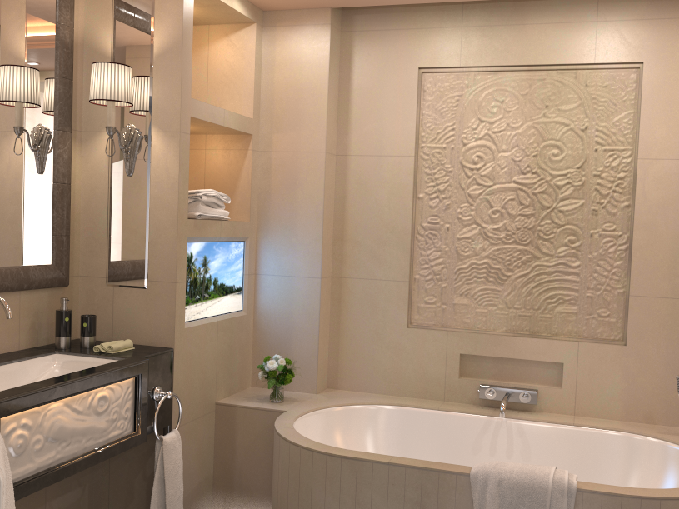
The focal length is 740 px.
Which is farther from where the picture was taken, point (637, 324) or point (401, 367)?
point (401, 367)

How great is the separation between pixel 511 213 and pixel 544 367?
2.56ft

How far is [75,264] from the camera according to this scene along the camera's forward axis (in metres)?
3.32

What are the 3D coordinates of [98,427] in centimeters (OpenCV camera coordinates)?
(-87, 63, 270)

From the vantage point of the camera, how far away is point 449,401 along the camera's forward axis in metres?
3.73

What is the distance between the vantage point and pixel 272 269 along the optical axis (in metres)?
3.87

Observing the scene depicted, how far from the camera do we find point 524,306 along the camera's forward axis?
362 centimetres

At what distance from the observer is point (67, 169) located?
3.19 metres

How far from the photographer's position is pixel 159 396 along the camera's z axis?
3.07m

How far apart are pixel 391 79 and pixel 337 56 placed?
0.31m

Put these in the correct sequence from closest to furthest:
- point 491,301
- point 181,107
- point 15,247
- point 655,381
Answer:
point 15,247
point 181,107
point 655,381
point 491,301

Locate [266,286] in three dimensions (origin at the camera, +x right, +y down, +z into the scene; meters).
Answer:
(-0.38, 0.17, 3.89)

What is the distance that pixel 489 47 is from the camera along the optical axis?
142 inches

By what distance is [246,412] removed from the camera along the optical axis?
3.52 meters

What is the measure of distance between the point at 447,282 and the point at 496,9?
4.48ft

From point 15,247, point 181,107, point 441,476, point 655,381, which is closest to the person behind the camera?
point 441,476

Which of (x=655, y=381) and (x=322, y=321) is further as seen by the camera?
(x=322, y=321)

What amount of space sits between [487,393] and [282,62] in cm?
197

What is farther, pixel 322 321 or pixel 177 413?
pixel 322 321

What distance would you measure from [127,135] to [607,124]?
2196 mm

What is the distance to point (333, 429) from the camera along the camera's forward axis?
3.56 metres

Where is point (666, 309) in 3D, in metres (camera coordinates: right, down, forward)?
(1.52, 0.26, 3.37)

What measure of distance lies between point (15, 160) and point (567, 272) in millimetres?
2489
